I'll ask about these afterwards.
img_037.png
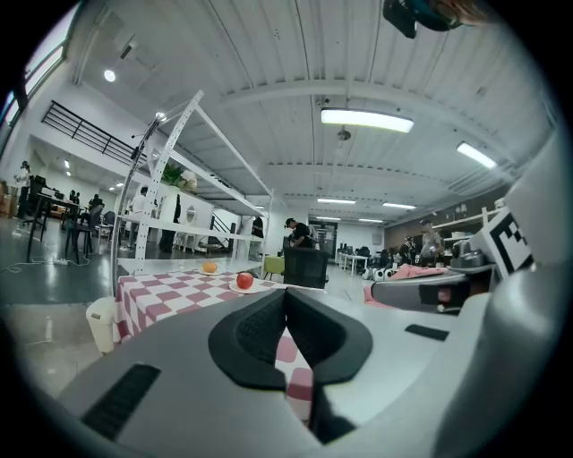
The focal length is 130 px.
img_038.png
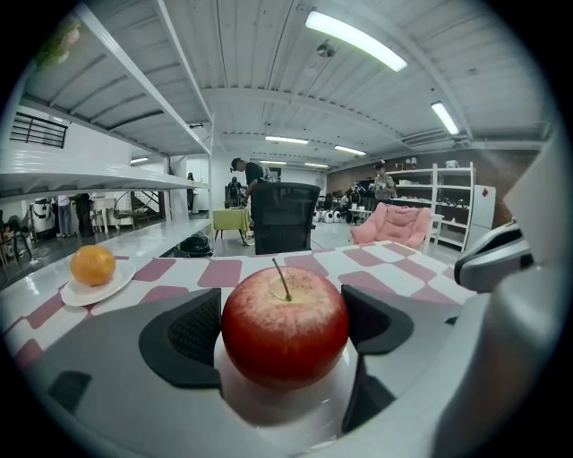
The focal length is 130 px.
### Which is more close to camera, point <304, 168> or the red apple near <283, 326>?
The red apple near <283, 326>

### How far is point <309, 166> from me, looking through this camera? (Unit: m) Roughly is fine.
5.0 metres

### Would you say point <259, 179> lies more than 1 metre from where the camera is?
Yep

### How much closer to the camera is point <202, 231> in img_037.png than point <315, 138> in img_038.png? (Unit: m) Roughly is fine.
3.0 metres

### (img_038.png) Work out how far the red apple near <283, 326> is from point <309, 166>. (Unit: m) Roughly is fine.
5.6 metres

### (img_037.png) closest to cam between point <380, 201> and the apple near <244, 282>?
The apple near <244, 282>

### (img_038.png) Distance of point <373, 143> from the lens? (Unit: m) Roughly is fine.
3.7 metres

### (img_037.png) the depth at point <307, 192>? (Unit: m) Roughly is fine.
4.7 metres

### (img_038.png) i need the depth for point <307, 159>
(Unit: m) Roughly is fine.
4.9 metres

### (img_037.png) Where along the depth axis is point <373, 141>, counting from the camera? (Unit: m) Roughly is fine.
2.0 metres

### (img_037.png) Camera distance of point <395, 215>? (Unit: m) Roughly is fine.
4.6 metres

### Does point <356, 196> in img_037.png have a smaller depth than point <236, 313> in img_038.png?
Nope

